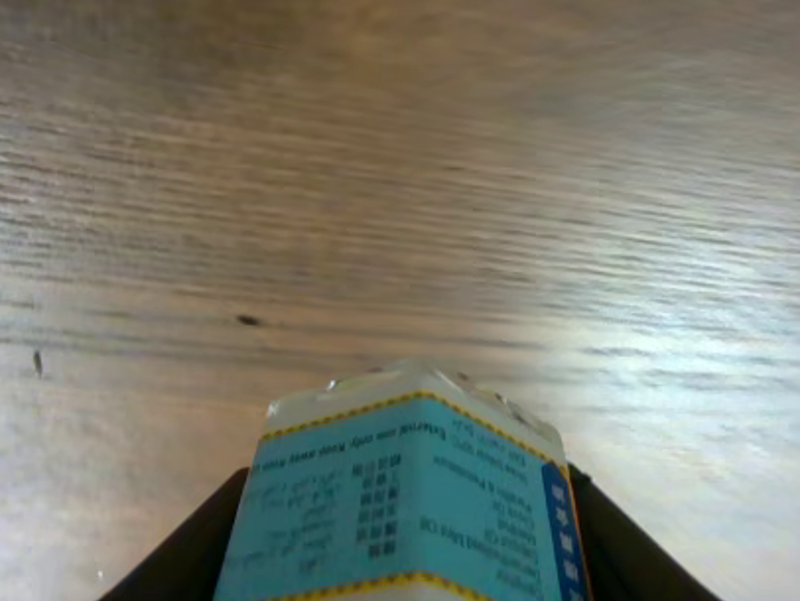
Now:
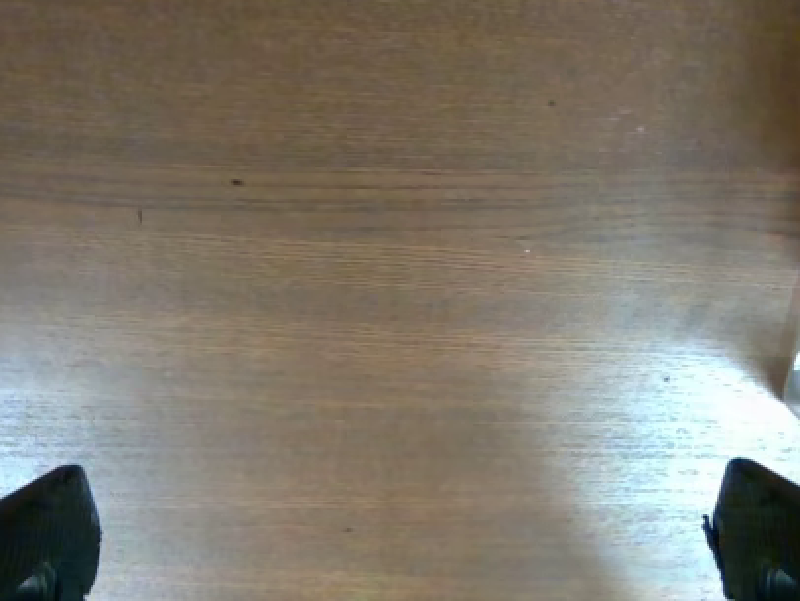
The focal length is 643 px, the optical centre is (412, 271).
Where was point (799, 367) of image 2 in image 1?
out of view
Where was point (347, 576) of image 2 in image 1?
out of view
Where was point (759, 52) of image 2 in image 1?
out of view
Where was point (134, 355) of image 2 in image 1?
[34, 543]
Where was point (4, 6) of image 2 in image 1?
out of view
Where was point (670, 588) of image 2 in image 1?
out of view
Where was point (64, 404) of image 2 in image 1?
out of view
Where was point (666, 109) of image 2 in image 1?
out of view
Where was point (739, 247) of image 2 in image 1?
out of view
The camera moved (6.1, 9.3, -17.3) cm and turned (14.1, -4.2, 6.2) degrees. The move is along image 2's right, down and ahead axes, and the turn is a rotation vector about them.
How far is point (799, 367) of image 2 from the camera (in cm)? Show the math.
In image 1: out of view, so can't triangulate
Depth by eye ≈ 36.5 cm
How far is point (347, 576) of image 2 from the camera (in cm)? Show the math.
In image 1: out of view, so can't triangulate
Depth by eye ≈ 40.3 cm
